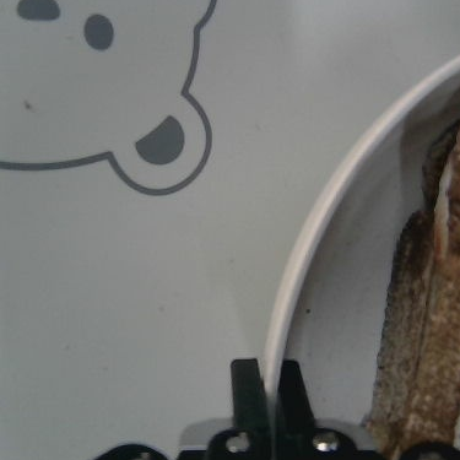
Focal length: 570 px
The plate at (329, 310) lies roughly 4 centimetres from the fingertips.
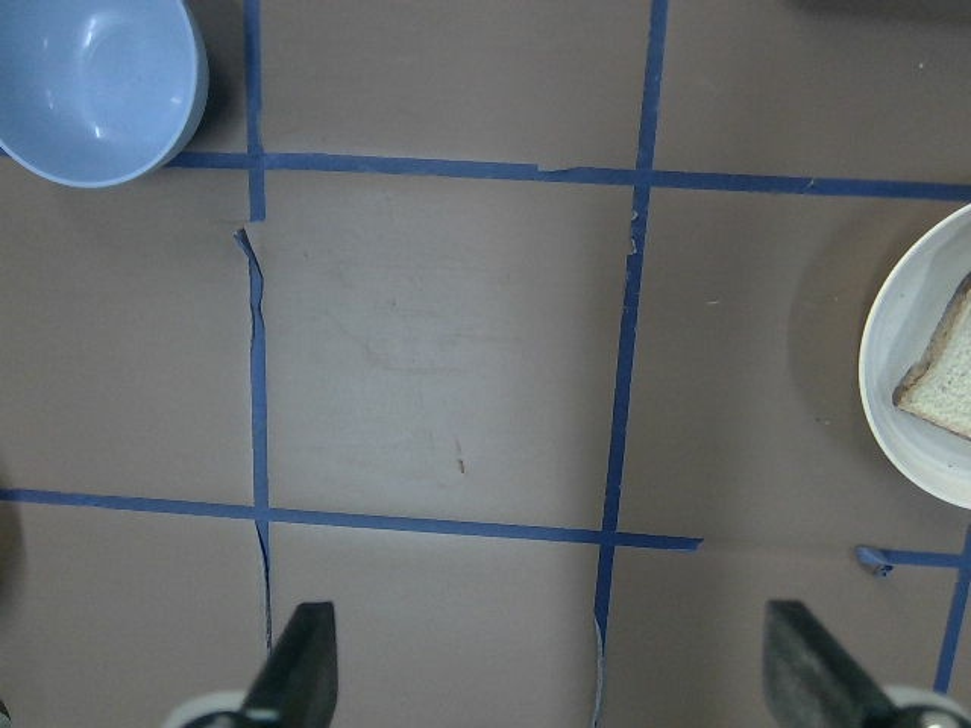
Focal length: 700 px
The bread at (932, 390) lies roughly 37 centimetres from the fingertips.
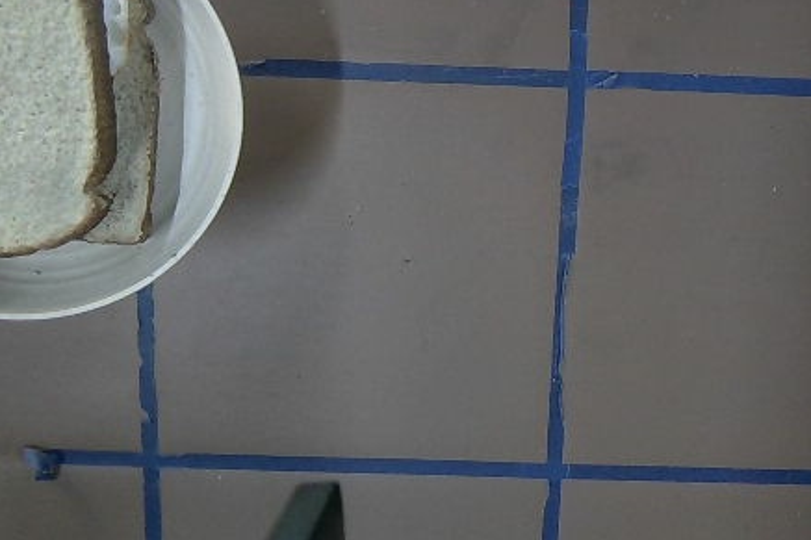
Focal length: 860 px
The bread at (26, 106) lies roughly 34 centimetres from the fingertips.
